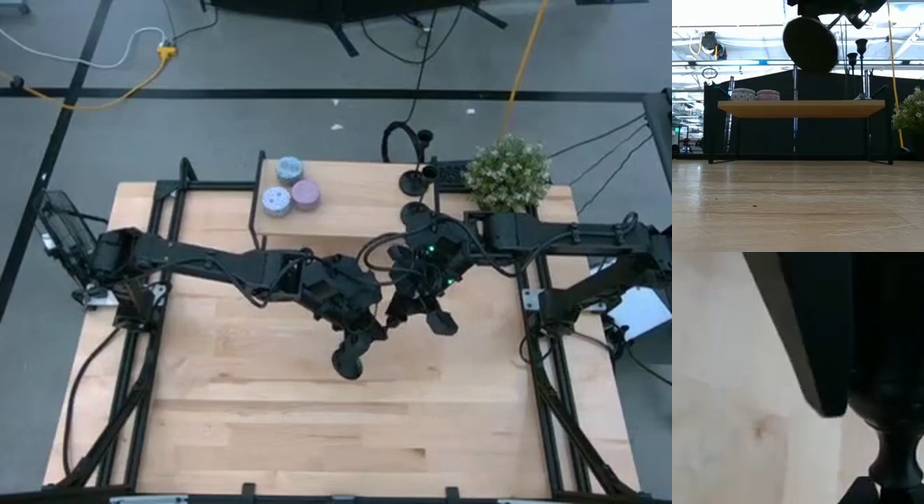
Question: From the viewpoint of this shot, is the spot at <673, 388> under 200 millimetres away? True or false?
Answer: False

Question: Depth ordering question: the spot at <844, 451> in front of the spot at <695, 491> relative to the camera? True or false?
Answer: False

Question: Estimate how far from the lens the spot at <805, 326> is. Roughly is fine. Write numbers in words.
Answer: Sixty-four millimetres

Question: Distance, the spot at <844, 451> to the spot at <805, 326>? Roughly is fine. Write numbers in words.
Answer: Three hundred fourteen millimetres

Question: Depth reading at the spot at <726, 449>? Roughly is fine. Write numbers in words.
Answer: Three hundred twenty-nine millimetres

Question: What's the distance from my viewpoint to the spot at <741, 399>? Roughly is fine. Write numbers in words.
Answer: Three hundred fifty-six millimetres

